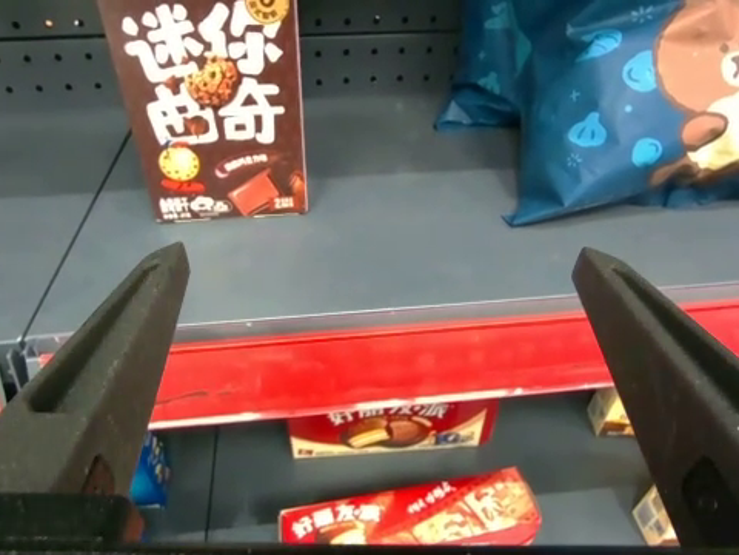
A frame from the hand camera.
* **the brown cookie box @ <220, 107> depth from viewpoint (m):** 0.276
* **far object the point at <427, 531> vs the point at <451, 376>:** point at <427, 531>
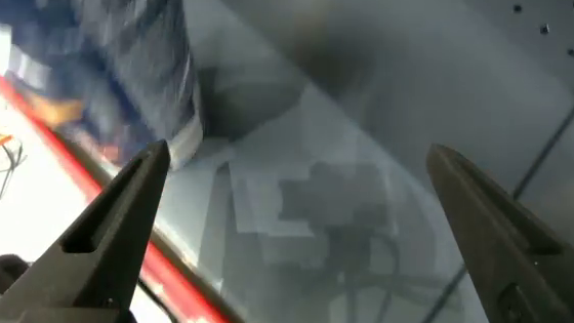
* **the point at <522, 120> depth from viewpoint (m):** 0.270
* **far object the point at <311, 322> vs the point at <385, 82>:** point at <385, 82>
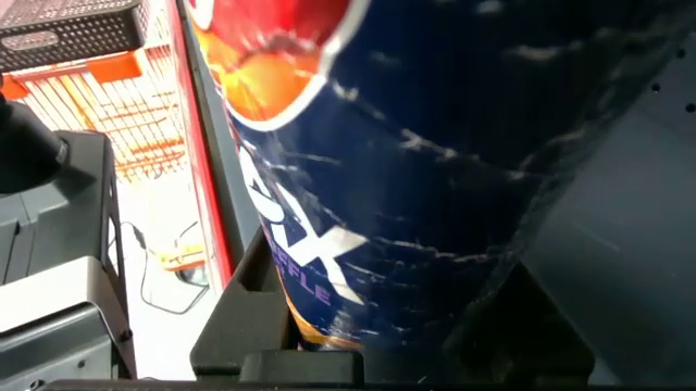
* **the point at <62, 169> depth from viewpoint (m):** 0.393
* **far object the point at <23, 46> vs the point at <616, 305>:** point at <23, 46>
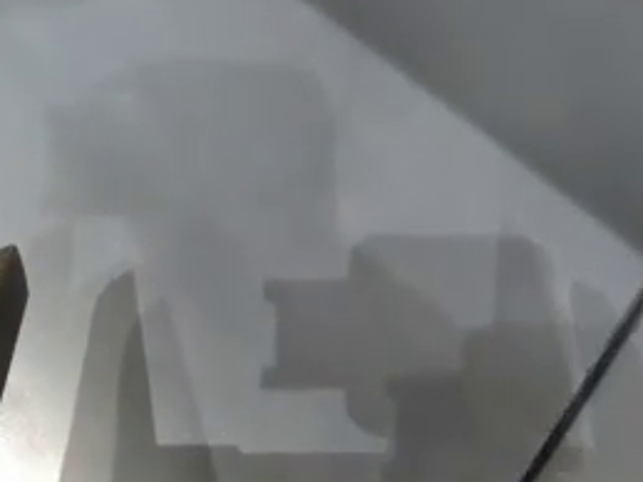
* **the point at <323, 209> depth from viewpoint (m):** 0.206
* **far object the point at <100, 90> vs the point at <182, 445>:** point at <100, 90>
